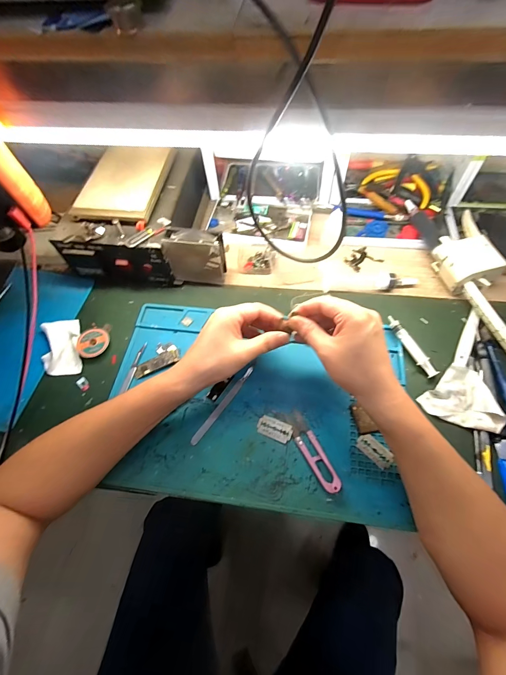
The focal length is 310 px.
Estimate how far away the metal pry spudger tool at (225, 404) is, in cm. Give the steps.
Opposite edges: (253, 366), (191, 445)
Actual size across the line of sight ~ 12.7 cm
Size in pixels = sqrt((253 - 191)**2 + (445 - 366)**2) = 100 px
Depth = focal length * actual size / size in pixels = 310 * 12.7 / 100 = 39.4 cm
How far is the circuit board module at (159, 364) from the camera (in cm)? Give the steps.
Opposite edges: (133, 376), (178, 349)
Actual size across the line of sight ~ 7.2 cm
Size in pixels = sqrt((178 - 133)**2 + (376 - 349)**2) = 52 px
Depth = focal length * actual size / size in pixels = 310 * 7.2 / 52 = 42.9 cm
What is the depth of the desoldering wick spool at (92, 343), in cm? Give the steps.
Opposite edges: (76, 343), (109, 343)
Actual size across the line of sight ~ 4.7 cm
Size in pixels = 109 - 76 = 33 px
Depth = focal length * actual size / size in pixels = 310 * 4.7 / 33 = 44.2 cm
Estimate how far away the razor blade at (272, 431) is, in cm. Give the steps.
Opposite edges: (258, 421), (291, 437)
Actual size across the line of sight ~ 4.5 cm
Size in pixels = sqrt((291 - 258)**2 + (437 - 421)**2) = 37 px
Depth = focal length * actual size / size in pixels = 310 * 4.5 / 37 = 37.7 cm
